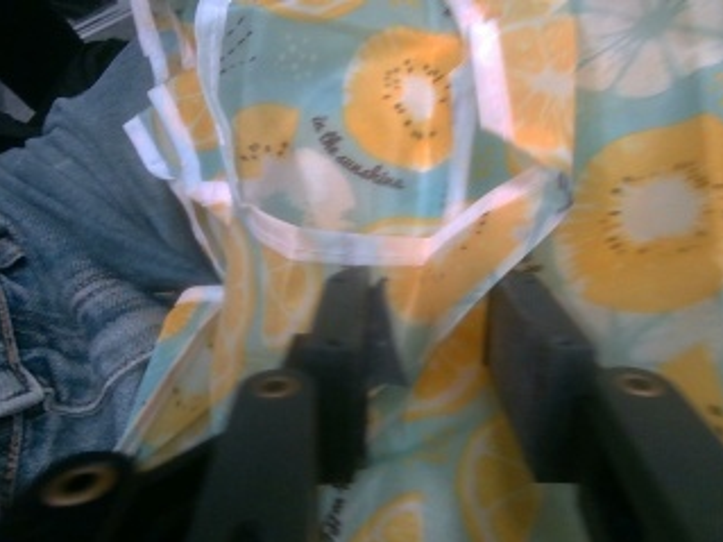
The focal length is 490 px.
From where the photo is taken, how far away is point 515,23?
0.11m

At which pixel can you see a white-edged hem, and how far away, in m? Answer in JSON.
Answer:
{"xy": [359, 243], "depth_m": 0.115}

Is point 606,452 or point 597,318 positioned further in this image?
point 597,318

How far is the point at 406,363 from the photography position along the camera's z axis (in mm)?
96

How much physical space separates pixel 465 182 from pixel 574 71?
0.103 ft

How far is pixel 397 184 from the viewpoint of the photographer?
0.410ft

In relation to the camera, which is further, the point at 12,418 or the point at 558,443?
the point at 12,418

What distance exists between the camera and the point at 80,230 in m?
0.23

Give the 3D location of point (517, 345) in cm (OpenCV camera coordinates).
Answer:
(2.6, 1.2, 8.1)

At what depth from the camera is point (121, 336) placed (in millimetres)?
167

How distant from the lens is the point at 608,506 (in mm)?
63

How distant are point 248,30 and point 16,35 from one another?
32.0 centimetres

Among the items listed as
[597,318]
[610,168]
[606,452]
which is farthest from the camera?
[610,168]

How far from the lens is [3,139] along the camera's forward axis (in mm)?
316

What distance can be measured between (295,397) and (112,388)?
0.406 ft

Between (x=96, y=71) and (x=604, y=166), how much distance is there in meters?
0.38

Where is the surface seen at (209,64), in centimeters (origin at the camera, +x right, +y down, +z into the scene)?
(-4.4, -6.0, 14.4)

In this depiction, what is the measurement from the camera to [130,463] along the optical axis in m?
0.06
